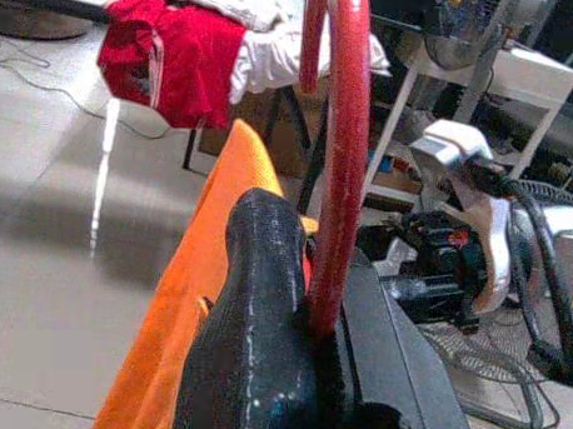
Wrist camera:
ok so the spot at pixel (46, 389) and the spot at pixel (198, 54), which one is further away from the camera in this shot
The spot at pixel (46, 389)
Verify: the spot at pixel (423, 264) has smaller depth from the camera than the spot at pixel (233, 9). (yes/no)
Yes
For the spot at pixel (35, 4) and the spot at pixel (512, 14), whose distance to the camera is larger?
The spot at pixel (512, 14)
